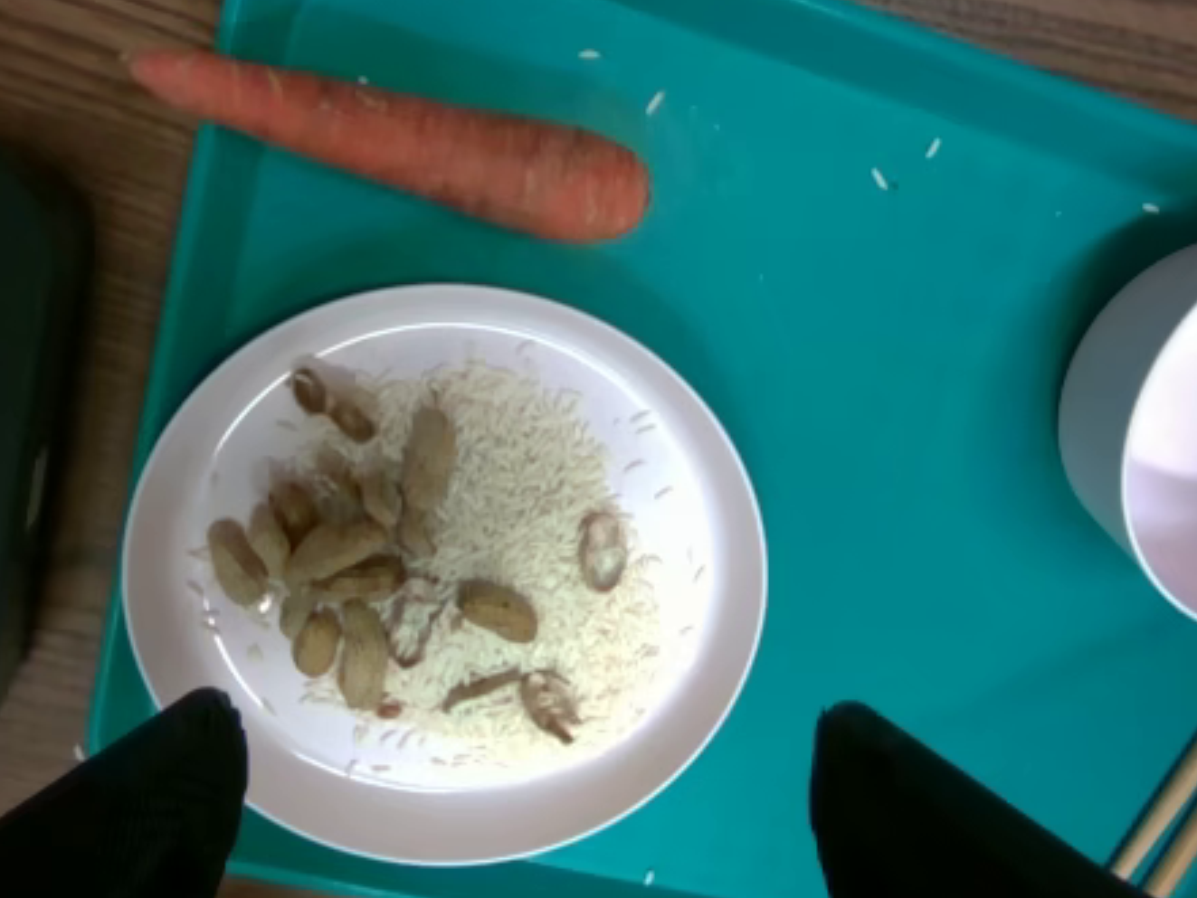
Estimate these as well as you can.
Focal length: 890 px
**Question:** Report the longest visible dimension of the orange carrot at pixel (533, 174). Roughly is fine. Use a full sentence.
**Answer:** Measured end to end, the orange carrot at pixel (533, 174) is approximately 128 mm.

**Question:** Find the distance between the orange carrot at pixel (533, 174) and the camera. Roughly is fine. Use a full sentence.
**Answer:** The distance between the lens and the orange carrot at pixel (533, 174) is 217 mm.

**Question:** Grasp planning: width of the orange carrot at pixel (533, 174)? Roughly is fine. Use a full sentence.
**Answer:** The orange carrot at pixel (533, 174) is roughly 21 mm across.

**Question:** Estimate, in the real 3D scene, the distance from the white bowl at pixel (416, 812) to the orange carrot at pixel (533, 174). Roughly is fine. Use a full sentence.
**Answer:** The distance of the white bowl at pixel (416, 812) from the orange carrot at pixel (533, 174) is about 205 mm.

